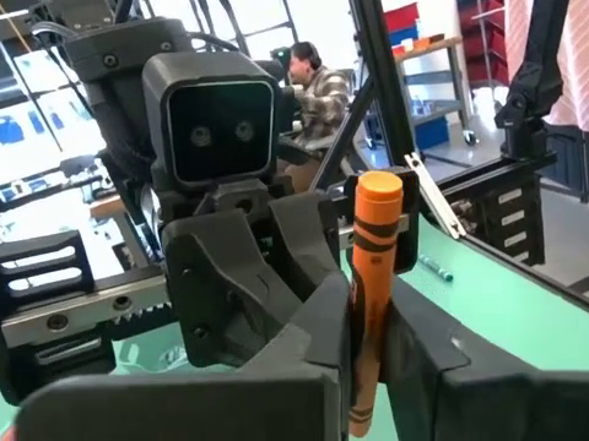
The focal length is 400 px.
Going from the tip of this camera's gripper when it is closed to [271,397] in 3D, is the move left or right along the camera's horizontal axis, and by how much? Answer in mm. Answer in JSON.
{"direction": "left", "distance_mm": 21}

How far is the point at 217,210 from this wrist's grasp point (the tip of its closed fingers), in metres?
0.078

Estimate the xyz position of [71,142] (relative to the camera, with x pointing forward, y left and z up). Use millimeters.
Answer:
(3463, 1846, 648)

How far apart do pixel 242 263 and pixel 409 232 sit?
117 millimetres

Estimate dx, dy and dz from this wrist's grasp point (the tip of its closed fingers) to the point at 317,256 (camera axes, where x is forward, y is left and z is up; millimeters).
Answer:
(43, 11, 6)

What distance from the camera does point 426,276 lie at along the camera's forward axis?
1.536 ft

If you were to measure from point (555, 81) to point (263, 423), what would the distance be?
721mm

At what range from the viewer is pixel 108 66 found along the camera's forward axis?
0.719 feet

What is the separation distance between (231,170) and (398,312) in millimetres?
126

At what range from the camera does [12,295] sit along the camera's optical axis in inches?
5.67

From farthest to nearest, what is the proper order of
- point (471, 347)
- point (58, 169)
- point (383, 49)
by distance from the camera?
point (58, 169), point (383, 49), point (471, 347)

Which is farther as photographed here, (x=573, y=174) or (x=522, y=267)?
(x=573, y=174)

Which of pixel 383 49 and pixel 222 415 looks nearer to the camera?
pixel 222 415

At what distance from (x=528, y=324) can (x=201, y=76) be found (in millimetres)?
342

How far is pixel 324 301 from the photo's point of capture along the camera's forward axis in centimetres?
8.6

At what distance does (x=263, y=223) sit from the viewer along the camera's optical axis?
0.168 meters

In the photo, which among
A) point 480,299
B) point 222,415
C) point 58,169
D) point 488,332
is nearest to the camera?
point 222,415

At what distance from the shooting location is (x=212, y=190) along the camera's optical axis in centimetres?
18.0

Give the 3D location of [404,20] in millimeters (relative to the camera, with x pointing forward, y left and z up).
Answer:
(3248, -917, 1673)

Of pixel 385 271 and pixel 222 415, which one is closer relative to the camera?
pixel 222 415

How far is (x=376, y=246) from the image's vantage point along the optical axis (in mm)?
77

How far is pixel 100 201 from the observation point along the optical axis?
1.759 meters

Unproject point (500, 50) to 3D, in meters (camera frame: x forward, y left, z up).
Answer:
(3.350, -1.807, 1.497)

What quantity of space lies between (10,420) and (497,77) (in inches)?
155.07

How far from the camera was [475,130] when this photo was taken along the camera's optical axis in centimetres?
337.0

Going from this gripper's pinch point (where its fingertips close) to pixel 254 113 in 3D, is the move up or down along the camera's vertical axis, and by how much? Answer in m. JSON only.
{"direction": "up", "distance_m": 0.067}

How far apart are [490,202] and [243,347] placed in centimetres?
59.6
